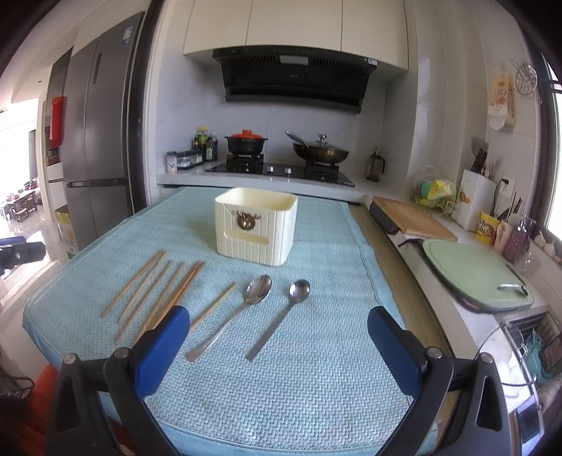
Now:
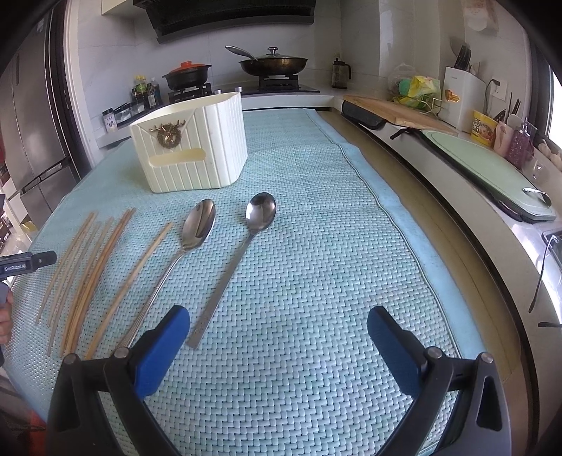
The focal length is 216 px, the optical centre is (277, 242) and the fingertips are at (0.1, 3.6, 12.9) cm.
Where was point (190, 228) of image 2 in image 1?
[253, 291]
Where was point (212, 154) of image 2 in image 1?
[273, 244]
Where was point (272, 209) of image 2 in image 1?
[307, 292]
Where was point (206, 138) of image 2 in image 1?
[272, 232]
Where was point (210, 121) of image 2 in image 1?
[278, 222]
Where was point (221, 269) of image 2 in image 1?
[271, 321]
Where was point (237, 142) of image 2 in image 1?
[289, 236]
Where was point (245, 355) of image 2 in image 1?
[280, 368]
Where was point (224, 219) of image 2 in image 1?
[274, 290]
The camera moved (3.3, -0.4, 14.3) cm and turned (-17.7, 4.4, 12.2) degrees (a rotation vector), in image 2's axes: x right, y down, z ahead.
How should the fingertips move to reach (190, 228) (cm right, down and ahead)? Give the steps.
Same point in image 1: (253, 291)
Lens distortion: too large to triangulate
Depth by eye ≈ 21.9 cm
Right of the camera ≈ -9.4 cm
Down from the camera ≈ -1.5 cm
From the fingertips = (right, down, depth) - fingertips = (-9.4, -1.5, 21.9) - (0.1, 3.6, 12.9) = (-9.5, -5.1, 9.0) cm
Between the fingers? no
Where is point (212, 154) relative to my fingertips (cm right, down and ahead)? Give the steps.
Same point in image 1: (273, 244)
Lens distortion: too large to triangulate
Depth by eye ≈ 26.2 cm
Right of the camera ≈ -8.7 cm
Down from the camera ≈ -11.7 cm
From the fingertips = (right, down, depth) - fingertips = (-8.7, -11.7, 26.2) - (0.1, 3.6, 12.9) = (-8.8, -15.3, 13.3) cm
Between the fingers? no
